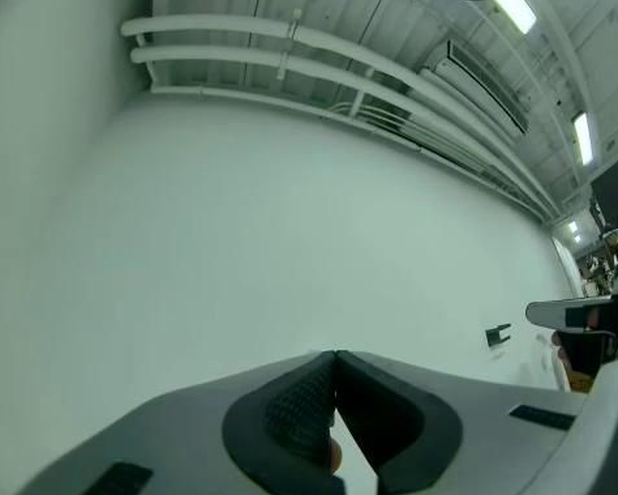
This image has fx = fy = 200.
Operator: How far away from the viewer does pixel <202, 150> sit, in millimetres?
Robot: 894 millimetres
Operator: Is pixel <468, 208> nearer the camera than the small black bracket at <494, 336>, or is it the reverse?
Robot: the small black bracket at <494, 336>
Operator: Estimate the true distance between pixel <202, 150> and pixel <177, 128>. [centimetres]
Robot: 28.3 centimetres
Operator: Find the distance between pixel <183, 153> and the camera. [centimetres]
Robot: 85.9 centimetres
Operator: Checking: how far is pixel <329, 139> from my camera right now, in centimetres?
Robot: 121.2 centimetres
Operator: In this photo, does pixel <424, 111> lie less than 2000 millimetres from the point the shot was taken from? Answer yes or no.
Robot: yes
